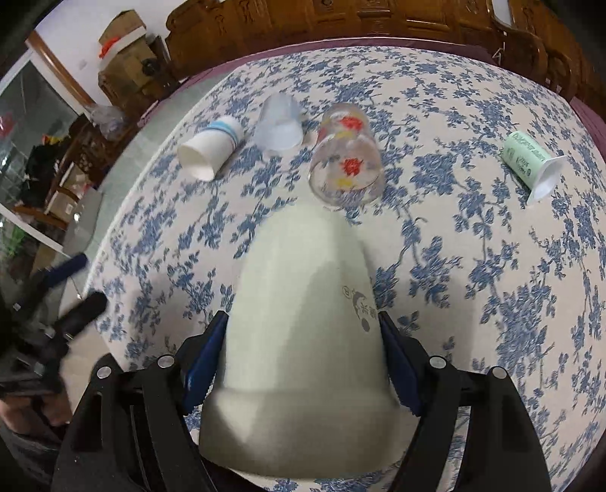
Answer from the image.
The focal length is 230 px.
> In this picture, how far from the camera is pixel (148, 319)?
That's 238 mm.
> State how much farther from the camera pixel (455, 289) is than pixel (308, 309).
Around 65 mm, I think.
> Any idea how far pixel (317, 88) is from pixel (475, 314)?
Straight line: 406 mm.
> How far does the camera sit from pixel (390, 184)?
I'd estimate 211 mm.
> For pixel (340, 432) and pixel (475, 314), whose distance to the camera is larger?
Pixel (475, 314) is farther.
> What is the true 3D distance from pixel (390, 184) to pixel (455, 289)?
Roughly 117 mm.
